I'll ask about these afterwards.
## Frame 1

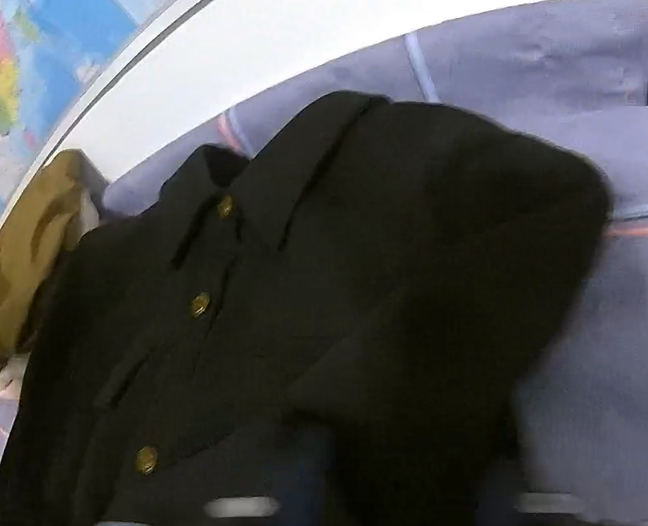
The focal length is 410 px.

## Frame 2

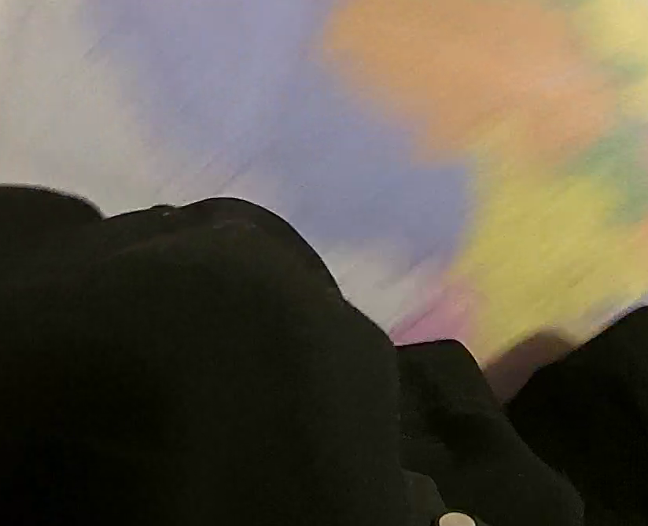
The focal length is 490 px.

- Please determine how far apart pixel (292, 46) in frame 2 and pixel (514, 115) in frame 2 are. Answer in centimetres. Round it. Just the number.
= 14
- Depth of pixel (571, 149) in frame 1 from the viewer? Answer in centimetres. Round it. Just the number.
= 16
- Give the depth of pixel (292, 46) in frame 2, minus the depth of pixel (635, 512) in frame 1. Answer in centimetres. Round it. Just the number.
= 20
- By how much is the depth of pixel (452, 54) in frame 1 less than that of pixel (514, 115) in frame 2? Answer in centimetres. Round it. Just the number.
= 5
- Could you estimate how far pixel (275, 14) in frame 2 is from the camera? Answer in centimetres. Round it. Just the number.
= 27
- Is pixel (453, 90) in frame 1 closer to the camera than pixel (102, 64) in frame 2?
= yes
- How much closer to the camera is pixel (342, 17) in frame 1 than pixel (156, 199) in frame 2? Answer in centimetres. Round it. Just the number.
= 6
